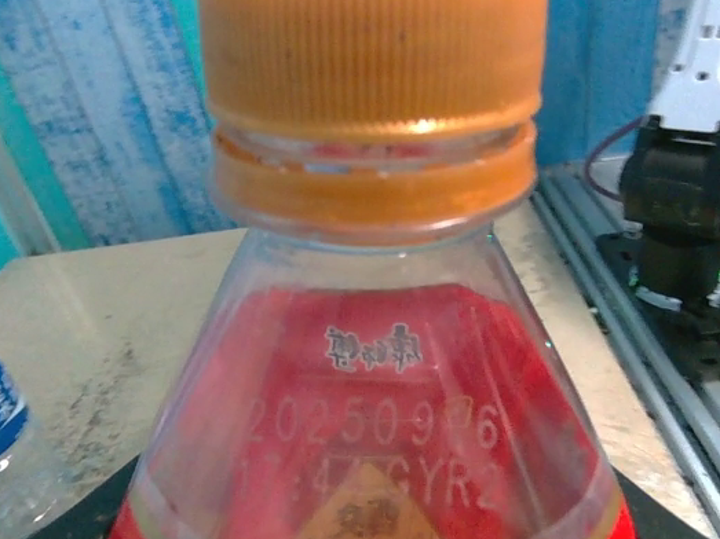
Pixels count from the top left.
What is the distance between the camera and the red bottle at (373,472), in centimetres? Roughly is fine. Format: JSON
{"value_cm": 6}
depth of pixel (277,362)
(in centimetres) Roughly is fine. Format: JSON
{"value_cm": 6}
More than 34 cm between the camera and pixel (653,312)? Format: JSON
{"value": true}
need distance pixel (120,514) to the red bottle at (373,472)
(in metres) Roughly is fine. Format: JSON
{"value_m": 0.03}
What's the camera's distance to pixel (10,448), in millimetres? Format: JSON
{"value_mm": 342}
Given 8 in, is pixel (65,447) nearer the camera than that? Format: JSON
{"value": false}
